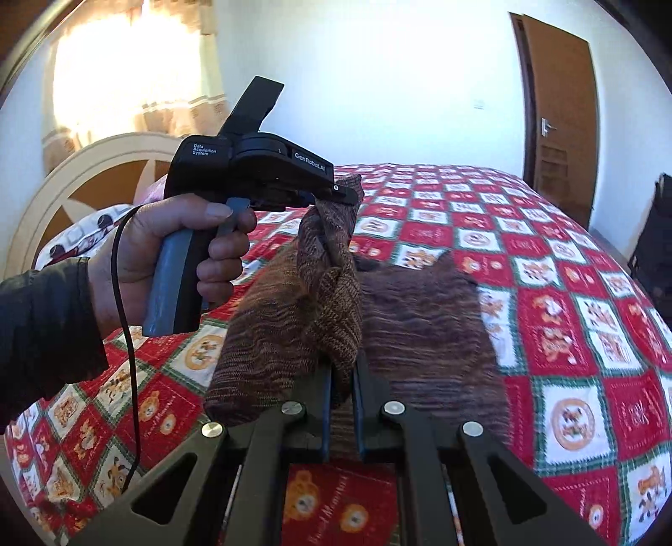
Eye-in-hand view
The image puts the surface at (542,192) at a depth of one hundred forty-seven centimetres.
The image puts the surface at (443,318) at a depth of twenty-five centimetres.
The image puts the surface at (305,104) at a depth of one hundred eighty-eight centimetres.
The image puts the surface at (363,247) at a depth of forty-one centimetres.
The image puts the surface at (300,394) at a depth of nine centimetres.
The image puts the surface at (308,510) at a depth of twelve centimetres.
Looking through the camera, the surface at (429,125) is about one hundred seventy-one centimetres away.
